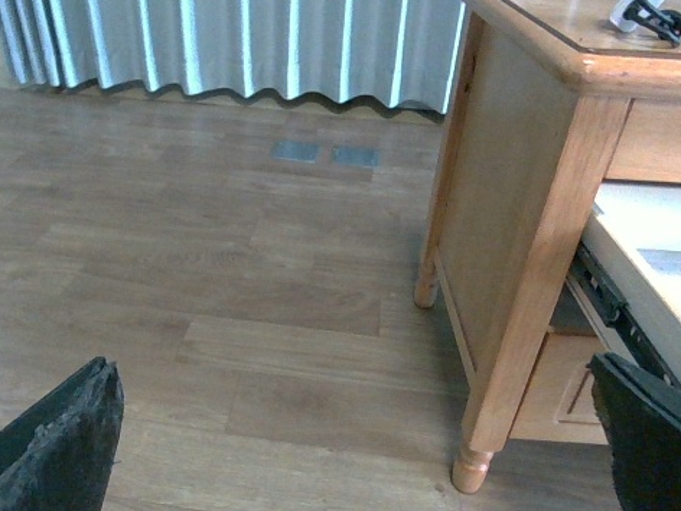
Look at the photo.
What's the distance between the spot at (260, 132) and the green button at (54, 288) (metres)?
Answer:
not visible
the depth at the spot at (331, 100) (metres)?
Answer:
1.963
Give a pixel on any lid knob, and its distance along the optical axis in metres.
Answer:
not in the image
